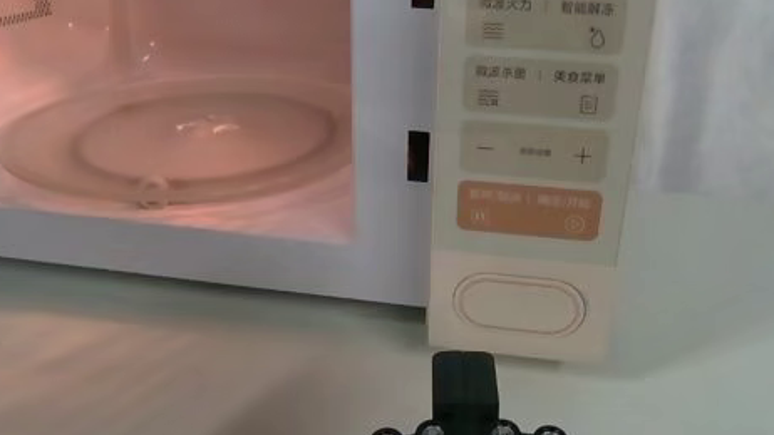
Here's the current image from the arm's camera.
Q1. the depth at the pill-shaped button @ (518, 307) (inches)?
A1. 11.4 inches

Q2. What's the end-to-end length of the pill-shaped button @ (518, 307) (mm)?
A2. 58 millimetres

